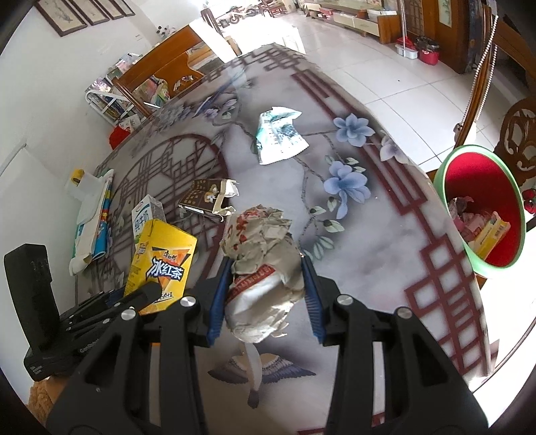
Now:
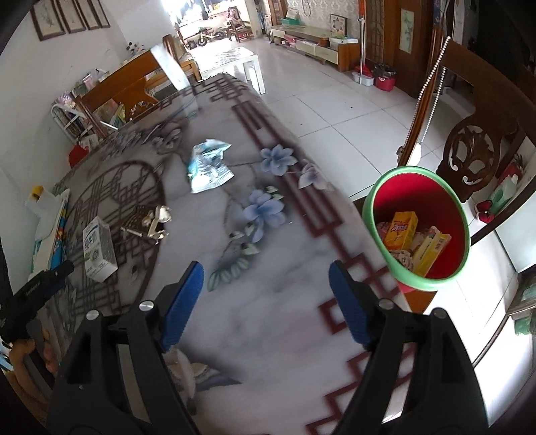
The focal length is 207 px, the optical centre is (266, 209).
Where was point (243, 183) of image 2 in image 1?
[320, 154]
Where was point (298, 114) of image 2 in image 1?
[346, 87]
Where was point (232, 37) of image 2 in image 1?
[265, 13]
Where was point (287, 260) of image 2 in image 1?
[374, 239]
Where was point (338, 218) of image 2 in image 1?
[423, 195]
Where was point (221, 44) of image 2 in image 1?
[255, 20]
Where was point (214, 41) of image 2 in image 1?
[246, 18]
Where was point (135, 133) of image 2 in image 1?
[183, 107]
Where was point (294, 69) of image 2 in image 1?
[335, 42]
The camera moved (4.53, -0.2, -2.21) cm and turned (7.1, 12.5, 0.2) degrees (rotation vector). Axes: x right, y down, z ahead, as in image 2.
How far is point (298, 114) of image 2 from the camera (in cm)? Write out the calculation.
Same point in image 1: (346, 87)
Lens distortion: too large to triangulate
Depth ≈ 155.1 cm
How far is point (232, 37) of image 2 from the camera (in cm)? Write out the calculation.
Same point in image 1: (265, 13)
Lens distortion: too large to triangulate
Depth ≈ 350.9 cm
